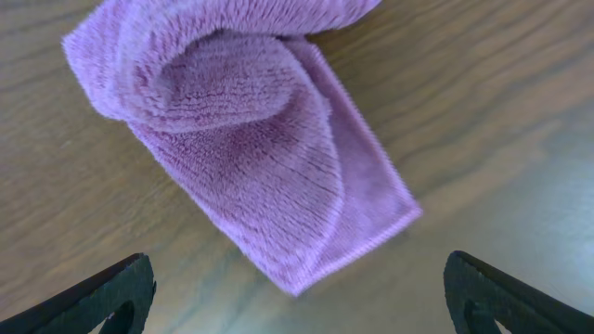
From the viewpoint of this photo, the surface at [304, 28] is 6.6 in away.
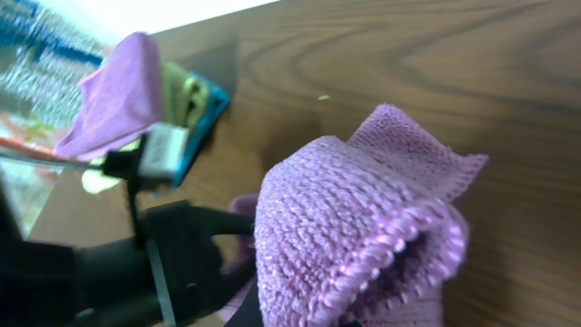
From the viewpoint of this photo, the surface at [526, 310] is 5.8 in away.
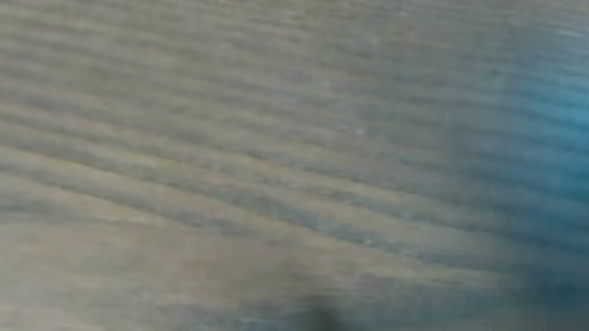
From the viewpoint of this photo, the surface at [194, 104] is 8.5 in away.
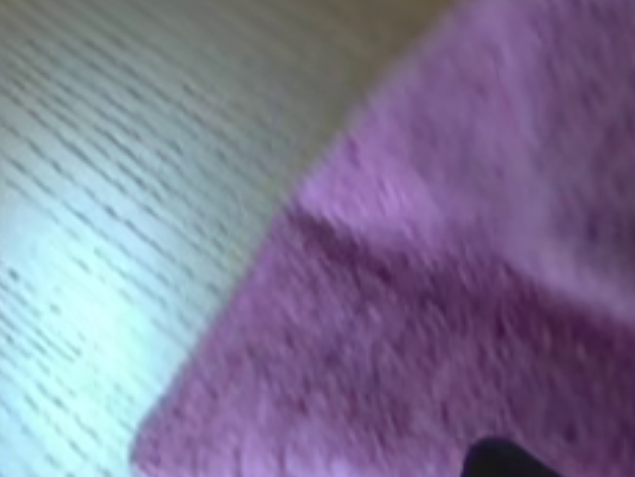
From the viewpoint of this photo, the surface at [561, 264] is 6.7 in away.
